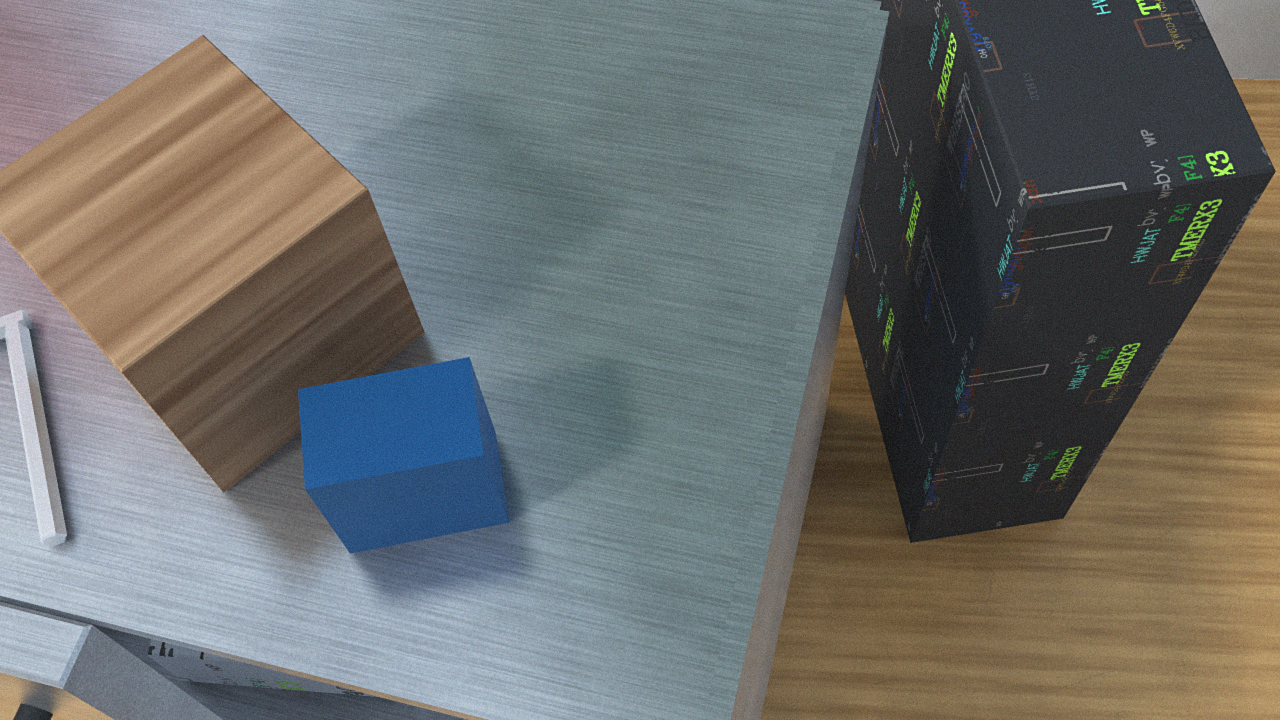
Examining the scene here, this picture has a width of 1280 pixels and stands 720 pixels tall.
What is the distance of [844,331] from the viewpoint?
22.69 inches

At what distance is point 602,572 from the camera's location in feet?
0.914

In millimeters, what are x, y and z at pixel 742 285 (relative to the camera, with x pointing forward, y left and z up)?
(310, -24, 17)

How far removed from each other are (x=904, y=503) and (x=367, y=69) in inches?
11.22

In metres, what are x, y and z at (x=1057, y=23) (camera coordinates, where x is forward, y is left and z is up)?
(0.352, -0.111, 0.090)

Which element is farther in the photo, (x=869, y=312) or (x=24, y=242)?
(x=869, y=312)

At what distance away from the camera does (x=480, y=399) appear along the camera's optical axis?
27.2 cm

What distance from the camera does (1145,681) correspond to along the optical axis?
19.60 inches

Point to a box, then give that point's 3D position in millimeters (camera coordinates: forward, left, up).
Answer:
(1035,238), at (338, -101, 31)

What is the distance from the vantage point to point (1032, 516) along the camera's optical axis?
52.2cm

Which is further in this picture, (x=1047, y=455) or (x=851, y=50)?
(x=1047, y=455)

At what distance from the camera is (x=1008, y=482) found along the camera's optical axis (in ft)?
1.593

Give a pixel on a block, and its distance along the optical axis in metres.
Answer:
(402, 455), 0.255 metres

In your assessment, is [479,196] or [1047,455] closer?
[479,196]

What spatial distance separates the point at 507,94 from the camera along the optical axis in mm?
342

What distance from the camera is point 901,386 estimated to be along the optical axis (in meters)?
0.499

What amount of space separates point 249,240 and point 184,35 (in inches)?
5.17

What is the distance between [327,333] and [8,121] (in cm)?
13.2

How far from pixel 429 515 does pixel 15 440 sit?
0.103 metres
